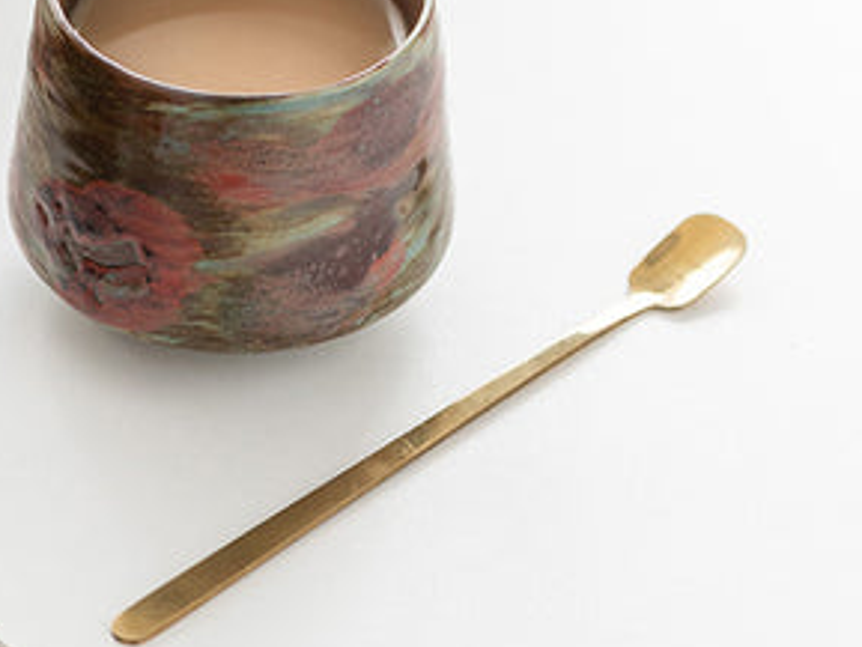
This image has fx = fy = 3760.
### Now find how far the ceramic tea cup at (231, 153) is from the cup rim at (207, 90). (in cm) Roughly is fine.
Straight line: 3 centimeters.

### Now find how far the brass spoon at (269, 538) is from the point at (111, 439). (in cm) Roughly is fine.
Straight line: 4 centimeters.

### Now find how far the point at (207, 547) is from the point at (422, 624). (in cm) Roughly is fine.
Straight line: 4 centimeters.

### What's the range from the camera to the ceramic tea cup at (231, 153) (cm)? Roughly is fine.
Close to 69 centimeters.

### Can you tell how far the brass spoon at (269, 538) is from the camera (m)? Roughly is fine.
0.70 meters, roughly.

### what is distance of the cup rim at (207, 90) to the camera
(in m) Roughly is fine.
I'd say 0.71 meters.

